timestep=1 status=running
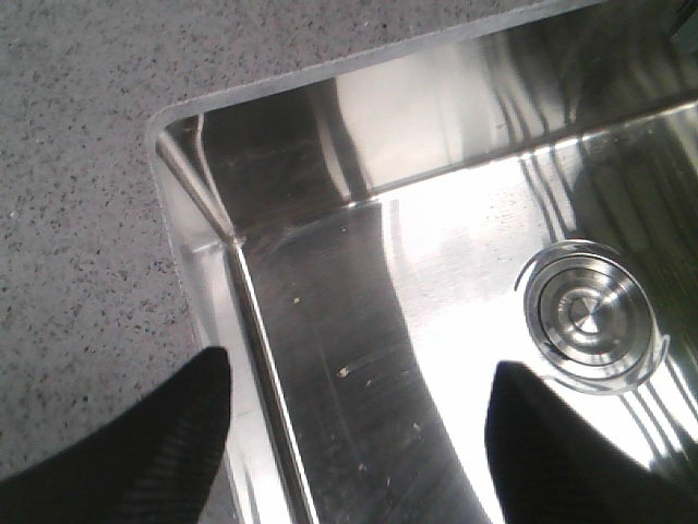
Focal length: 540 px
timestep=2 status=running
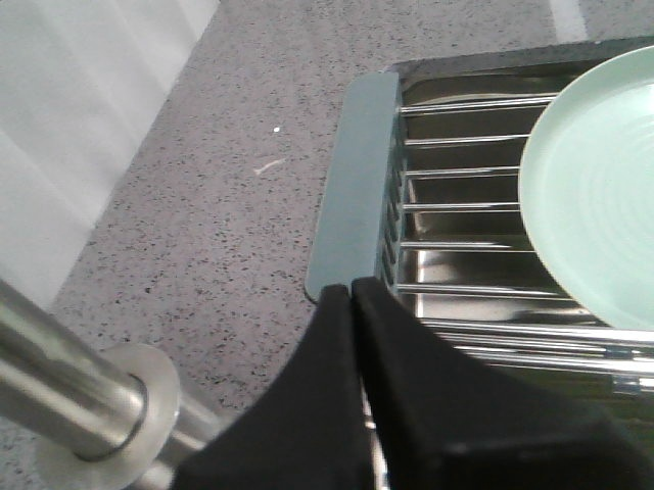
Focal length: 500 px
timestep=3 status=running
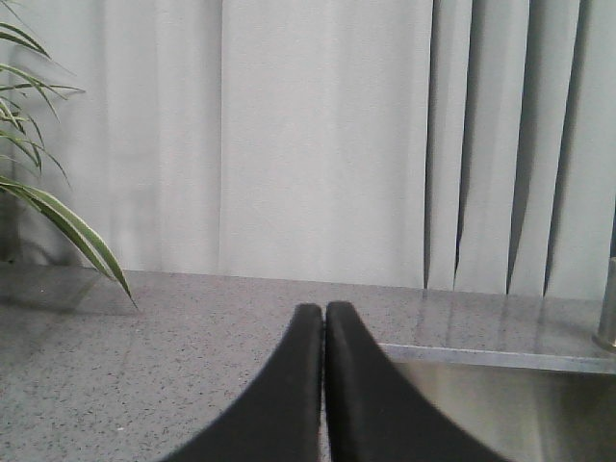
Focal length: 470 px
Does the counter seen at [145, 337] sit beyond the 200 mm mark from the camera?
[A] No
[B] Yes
B
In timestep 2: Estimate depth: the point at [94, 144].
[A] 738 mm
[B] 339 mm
B
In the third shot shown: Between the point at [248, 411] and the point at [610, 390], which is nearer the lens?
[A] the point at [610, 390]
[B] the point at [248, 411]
B
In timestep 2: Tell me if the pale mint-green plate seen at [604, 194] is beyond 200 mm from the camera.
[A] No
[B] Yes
B
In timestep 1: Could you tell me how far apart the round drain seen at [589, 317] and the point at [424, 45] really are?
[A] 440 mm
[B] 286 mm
B
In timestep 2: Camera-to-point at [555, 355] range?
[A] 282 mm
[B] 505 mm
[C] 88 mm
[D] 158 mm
A
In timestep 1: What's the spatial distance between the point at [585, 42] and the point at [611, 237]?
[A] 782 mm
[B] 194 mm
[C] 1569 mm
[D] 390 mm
B
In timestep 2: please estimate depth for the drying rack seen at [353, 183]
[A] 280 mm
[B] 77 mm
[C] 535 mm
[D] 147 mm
A
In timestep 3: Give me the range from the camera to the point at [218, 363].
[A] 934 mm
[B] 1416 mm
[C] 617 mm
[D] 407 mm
D
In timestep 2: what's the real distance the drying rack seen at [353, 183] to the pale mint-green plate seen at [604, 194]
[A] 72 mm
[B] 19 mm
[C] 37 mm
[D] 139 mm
D
